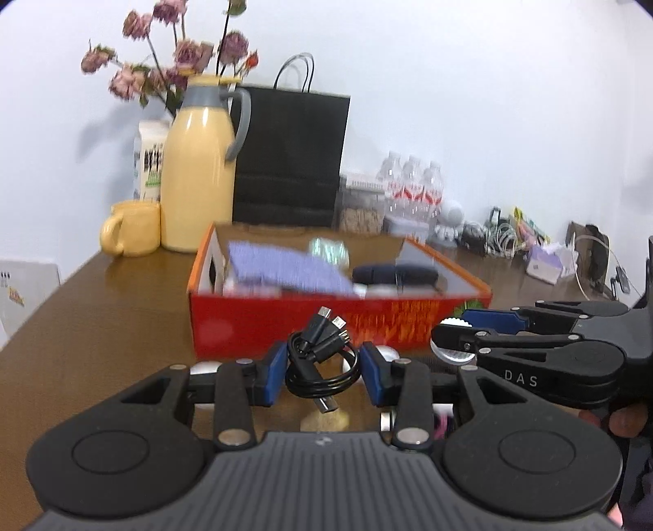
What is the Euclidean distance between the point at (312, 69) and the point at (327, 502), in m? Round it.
~0.81 metres
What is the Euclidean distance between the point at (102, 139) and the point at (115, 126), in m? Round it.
~0.05 metres
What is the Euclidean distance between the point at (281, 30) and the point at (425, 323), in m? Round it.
~0.74 metres
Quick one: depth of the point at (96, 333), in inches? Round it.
I'd estimate 10 inches.
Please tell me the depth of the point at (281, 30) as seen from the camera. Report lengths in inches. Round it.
Close to 23 inches.
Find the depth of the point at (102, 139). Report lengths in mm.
Maybe 589 millimetres.
